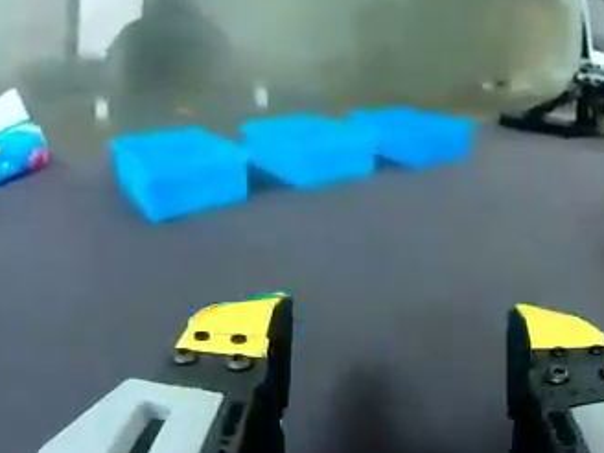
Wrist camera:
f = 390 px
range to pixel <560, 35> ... 0.961 m
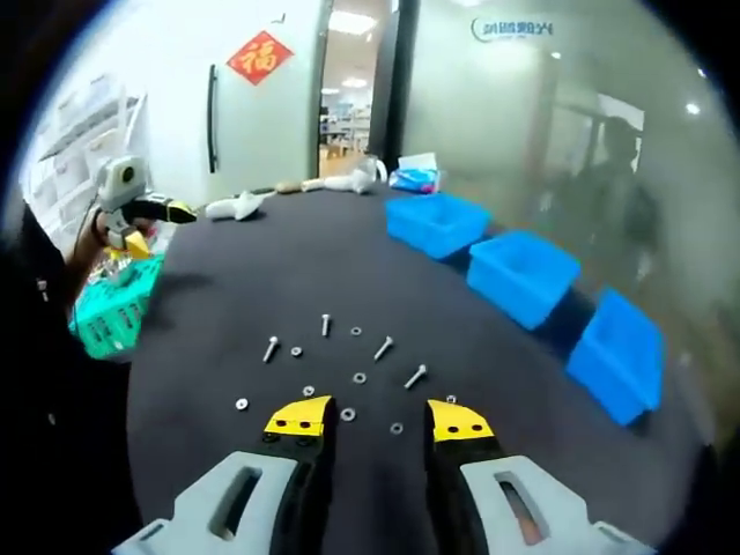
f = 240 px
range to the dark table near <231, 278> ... 0.273 m
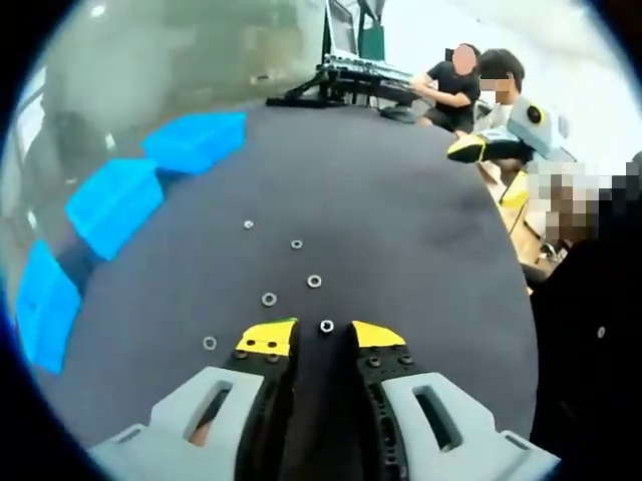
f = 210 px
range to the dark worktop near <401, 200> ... 0.223 m
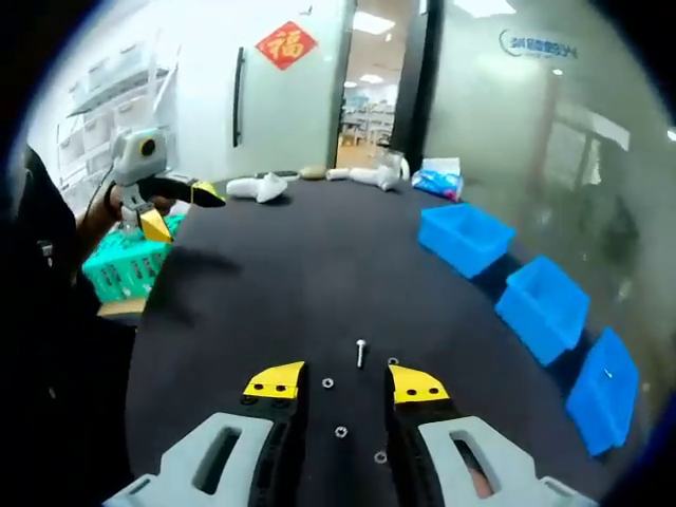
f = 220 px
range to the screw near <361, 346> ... 0.183 m
